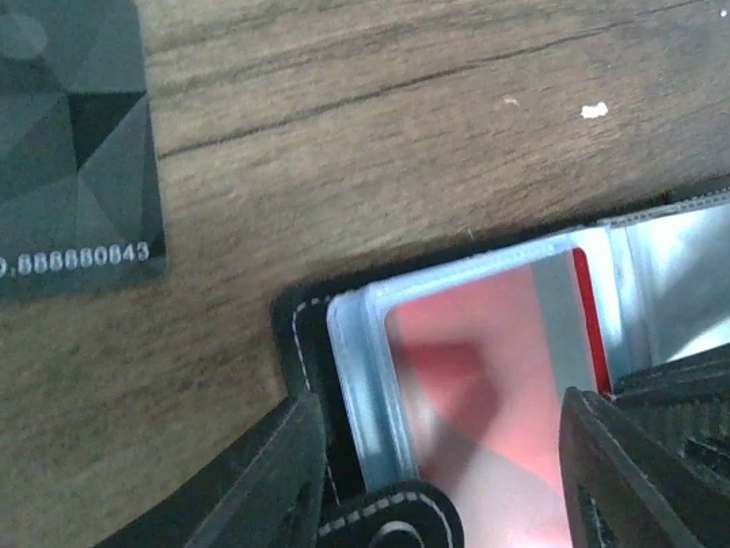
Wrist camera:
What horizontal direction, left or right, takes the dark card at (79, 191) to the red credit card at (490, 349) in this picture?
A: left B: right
B
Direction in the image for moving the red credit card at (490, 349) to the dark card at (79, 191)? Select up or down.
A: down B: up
B
